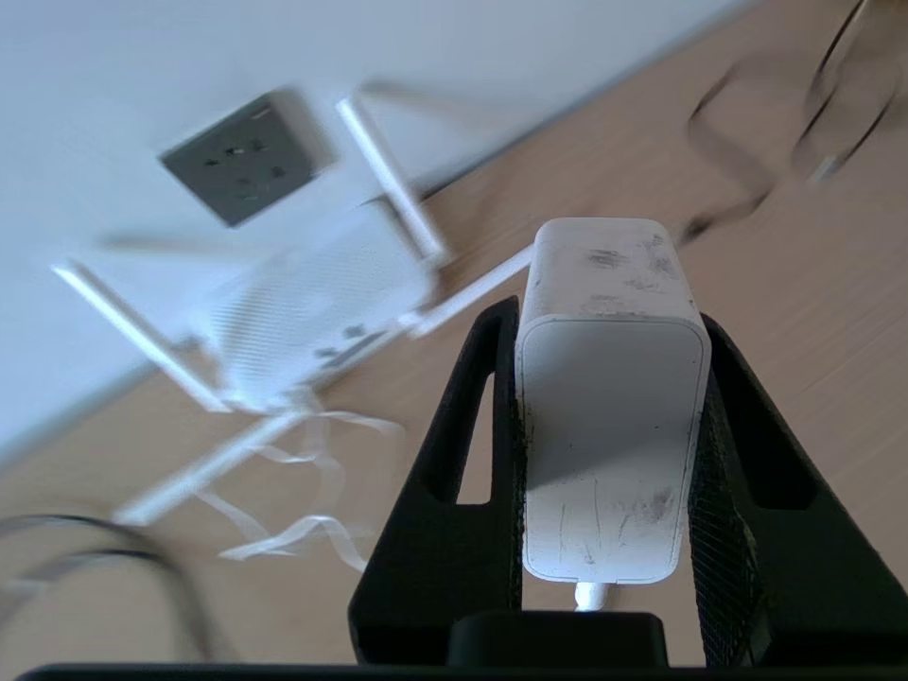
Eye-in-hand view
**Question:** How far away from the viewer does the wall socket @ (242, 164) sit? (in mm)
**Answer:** 457 mm

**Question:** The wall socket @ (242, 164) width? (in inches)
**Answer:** 3.3 in

